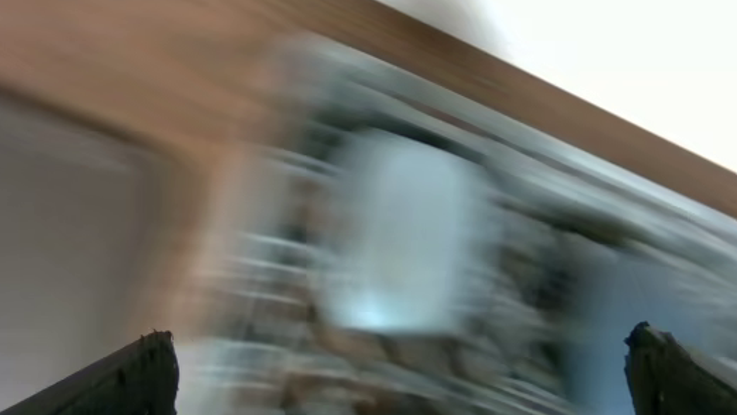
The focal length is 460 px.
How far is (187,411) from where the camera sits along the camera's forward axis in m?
0.277

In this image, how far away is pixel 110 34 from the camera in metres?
0.306

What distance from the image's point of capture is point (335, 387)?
309mm

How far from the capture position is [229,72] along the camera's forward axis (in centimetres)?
32.9

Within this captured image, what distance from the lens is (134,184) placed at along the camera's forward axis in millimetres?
294

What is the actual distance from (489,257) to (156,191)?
0.243 m

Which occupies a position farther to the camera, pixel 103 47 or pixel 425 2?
pixel 425 2

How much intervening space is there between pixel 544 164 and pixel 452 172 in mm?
106

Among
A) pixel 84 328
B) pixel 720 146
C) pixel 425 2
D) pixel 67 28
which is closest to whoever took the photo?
pixel 84 328

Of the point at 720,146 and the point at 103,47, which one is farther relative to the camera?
the point at 720,146

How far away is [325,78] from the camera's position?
33.5 centimetres

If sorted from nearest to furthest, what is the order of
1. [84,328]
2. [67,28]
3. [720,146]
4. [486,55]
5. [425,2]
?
1. [84,328]
2. [67,28]
3. [425,2]
4. [486,55]
5. [720,146]

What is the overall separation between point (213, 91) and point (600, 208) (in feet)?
1.084

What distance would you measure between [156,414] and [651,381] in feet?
0.313

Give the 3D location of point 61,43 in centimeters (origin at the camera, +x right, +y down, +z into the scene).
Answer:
(-19.2, -10.3, 29.5)

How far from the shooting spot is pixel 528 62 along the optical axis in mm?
415

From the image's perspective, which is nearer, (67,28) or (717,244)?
(67,28)

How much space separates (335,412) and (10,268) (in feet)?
0.684

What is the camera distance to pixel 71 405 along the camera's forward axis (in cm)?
6.8

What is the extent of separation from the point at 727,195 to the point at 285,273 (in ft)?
1.612

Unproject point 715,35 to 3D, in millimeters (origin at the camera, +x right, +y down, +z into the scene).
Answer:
(275, -136, 344)

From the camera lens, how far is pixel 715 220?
41.7 cm

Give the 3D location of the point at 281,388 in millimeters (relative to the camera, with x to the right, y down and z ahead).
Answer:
(-55, 117, 299)
